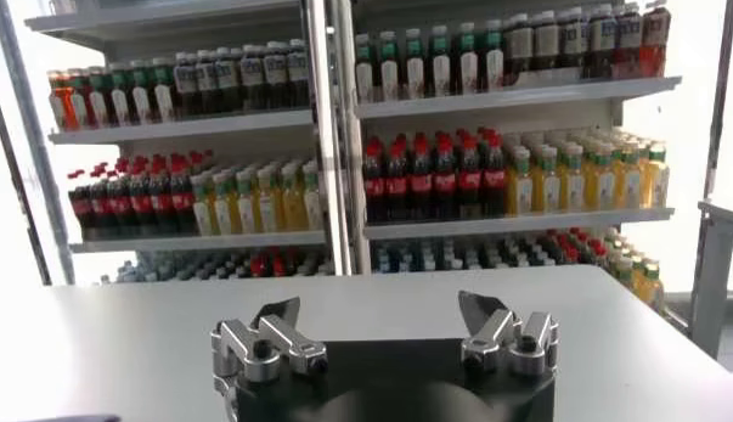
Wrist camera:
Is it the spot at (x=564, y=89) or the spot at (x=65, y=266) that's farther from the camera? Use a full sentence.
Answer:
Given the spot at (x=564, y=89) and the spot at (x=65, y=266), the farther one from the lens is the spot at (x=65, y=266).
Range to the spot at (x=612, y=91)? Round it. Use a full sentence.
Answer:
Looking through the camera, the spot at (x=612, y=91) is about 4 feet away.
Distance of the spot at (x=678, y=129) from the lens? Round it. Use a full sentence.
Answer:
From the lens, the spot at (x=678, y=129) is about 5 feet away.
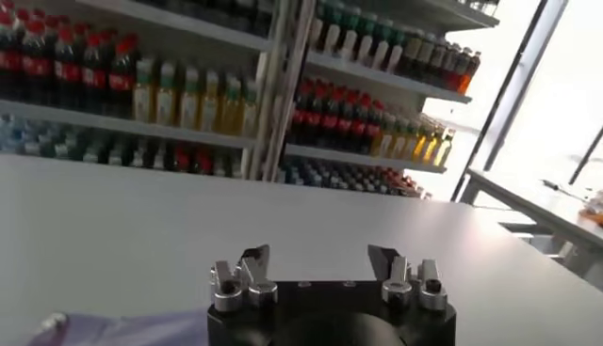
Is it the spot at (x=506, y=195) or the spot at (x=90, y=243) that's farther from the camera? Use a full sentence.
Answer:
Given the spot at (x=506, y=195) and the spot at (x=90, y=243), the farther one from the lens is the spot at (x=506, y=195).
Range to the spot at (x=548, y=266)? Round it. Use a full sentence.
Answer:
Looking through the camera, the spot at (x=548, y=266) is about 2 feet away.
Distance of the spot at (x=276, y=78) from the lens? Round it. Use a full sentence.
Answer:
From the lens, the spot at (x=276, y=78) is about 4 feet away.
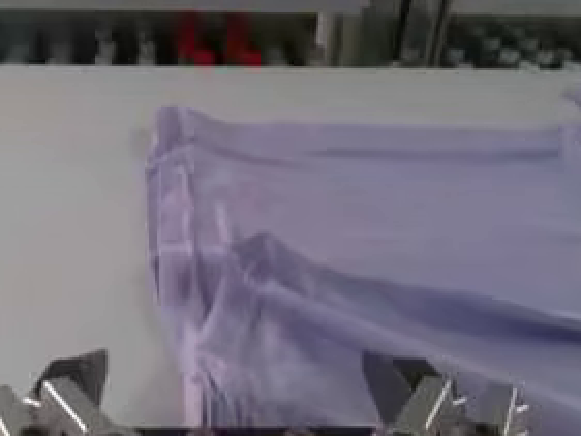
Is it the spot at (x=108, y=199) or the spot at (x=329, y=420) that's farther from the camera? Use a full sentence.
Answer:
Given the spot at (x=108, y=199) and the spot at (x=329, y=420), the farther one from the lens is the spot at (x=108, y=199).
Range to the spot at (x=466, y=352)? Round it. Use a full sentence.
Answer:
Looking through the camera, the spot at (x=466, y=352) is about 1 foot away.
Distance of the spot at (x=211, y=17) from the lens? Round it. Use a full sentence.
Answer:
From the lens, the spot at (x=211, y=17) is about 4 feet away.
